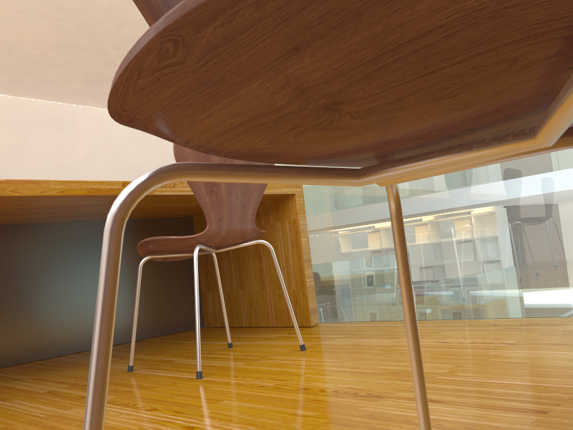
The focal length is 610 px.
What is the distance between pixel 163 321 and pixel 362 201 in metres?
1.11

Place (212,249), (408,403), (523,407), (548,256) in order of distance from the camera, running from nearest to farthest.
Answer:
(523,407)
(408,403)
(212,249)
(548,256)

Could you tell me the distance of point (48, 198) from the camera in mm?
1830

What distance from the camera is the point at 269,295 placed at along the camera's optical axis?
2668 millimetres

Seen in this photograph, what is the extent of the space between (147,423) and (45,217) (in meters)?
1.37

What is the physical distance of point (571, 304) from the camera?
1.96 m

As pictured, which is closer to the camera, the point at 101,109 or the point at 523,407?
the point at 523,407

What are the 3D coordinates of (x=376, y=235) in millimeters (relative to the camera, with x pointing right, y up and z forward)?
(360, -83, 2425)

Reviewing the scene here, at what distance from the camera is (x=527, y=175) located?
6.71 feet

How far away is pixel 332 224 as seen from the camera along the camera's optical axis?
256cm

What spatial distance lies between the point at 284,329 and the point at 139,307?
0.70 m

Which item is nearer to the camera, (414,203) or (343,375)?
(343,375)

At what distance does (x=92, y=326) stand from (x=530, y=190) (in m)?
1.83

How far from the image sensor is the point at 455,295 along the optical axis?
2.22 metres

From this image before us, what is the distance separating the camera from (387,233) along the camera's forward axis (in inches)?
94.3

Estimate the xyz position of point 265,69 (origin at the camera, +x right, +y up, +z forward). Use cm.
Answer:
(-1, 6, 25)

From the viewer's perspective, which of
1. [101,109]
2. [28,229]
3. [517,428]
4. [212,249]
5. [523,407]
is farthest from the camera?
[101,109]

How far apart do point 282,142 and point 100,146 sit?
357 inches

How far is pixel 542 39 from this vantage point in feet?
0.74

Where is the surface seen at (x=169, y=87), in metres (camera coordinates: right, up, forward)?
(-0.05, 0.06, 0.28)

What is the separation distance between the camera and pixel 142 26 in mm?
6607

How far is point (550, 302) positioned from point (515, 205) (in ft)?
1.11
